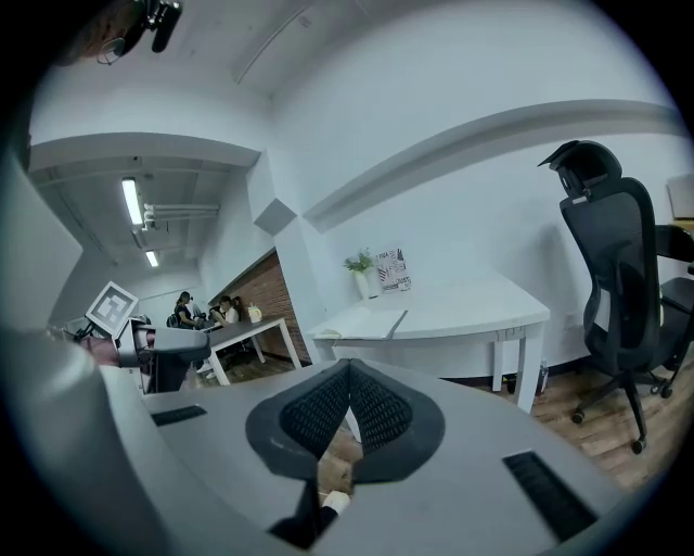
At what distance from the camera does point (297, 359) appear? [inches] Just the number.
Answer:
63.8
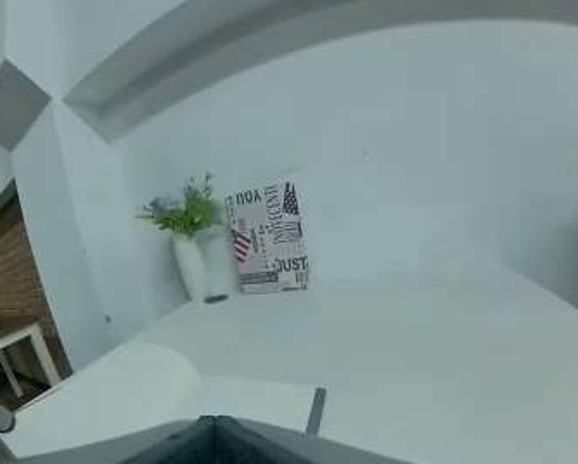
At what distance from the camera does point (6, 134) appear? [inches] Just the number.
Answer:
24.6
